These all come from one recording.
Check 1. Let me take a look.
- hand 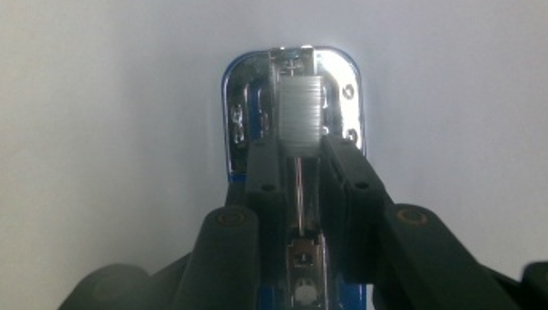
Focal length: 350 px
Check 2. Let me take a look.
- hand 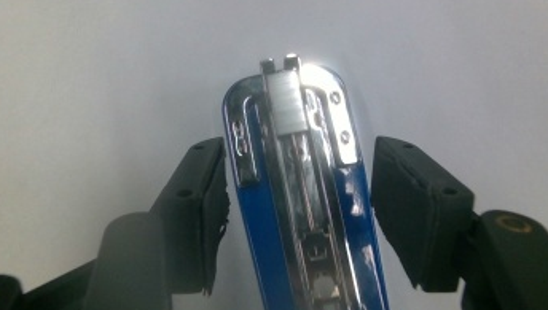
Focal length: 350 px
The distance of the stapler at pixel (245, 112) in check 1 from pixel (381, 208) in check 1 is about 7.2 centimeters.
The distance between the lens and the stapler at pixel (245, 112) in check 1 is 13.2 centimeters.
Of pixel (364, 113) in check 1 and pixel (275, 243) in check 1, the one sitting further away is pixel (364, 113) in check 1.
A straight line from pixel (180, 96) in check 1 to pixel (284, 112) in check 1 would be 7.0 centimeters long.
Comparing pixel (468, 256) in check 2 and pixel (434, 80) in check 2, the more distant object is pixel (434, 80) in check 2.
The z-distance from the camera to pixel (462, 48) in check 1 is 14.3 centimeters.
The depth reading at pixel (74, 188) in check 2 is 16.4 centimeters.
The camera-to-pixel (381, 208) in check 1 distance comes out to 7.4 centimeters.
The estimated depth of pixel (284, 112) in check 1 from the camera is 9.6 centimeters.
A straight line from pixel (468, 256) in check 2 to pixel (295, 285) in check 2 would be 7.2 centimeters long.
